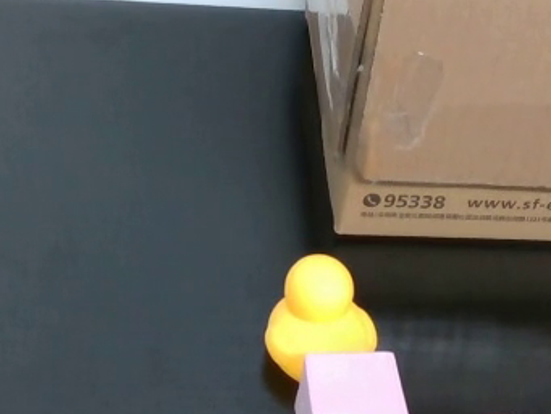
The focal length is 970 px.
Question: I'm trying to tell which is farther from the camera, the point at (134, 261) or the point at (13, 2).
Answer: point at (13, 2)

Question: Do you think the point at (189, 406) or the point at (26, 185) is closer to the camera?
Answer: point at (189, 406)

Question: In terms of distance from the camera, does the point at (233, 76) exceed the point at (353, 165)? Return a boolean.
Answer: true

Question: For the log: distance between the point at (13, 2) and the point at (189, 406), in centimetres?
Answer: 33

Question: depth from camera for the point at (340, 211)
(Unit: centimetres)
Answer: 48

